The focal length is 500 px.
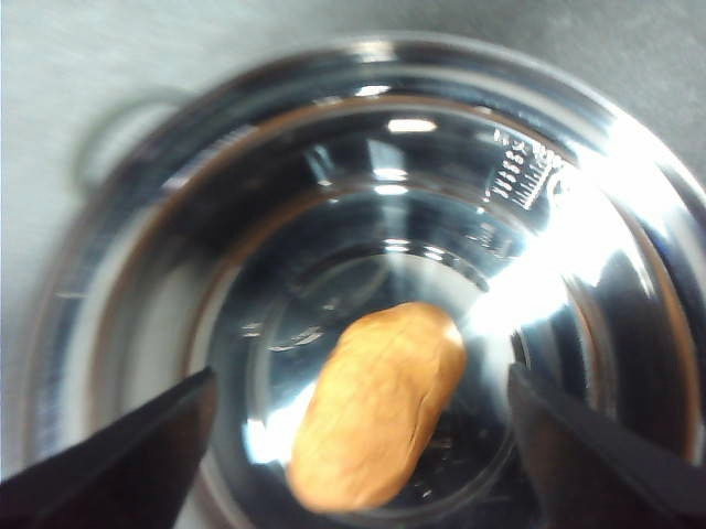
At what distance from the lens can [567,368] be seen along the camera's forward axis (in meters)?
0.223

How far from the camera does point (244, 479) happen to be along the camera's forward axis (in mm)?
235

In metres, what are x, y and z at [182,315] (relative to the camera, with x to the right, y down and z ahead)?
(-0.085, 0.025, 0.236)

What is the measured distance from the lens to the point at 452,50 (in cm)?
17.4

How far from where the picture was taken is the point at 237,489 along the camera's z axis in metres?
0.231

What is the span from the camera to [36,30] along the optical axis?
37.6 centimetres

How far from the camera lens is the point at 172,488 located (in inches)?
3.96

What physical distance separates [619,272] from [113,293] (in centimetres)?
19.0

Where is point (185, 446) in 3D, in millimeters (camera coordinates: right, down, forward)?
(-37, 39, 105)

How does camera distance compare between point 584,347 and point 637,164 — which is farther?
point 584,347

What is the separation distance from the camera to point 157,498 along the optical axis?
0.310ft

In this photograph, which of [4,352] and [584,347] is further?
[4,352]

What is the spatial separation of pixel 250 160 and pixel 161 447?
0.141 meters

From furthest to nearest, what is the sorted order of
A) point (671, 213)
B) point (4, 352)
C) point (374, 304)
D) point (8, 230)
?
1. point (8, 230)
2. point (4, 352)
3. point (374, 304)
4. point (671, 213)

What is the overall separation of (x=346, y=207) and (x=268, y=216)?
0.039m

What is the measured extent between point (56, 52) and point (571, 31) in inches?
14.33

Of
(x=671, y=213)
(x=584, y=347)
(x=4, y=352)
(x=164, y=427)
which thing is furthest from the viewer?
(x=4, y=352)

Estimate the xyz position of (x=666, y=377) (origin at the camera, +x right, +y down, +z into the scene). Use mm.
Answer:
(101, 38, 166)

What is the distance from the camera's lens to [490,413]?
23.2 cm

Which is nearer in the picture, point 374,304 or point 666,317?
point 666,317

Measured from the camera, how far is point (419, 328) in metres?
0.191

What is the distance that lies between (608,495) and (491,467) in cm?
15.3

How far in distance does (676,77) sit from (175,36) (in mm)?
336
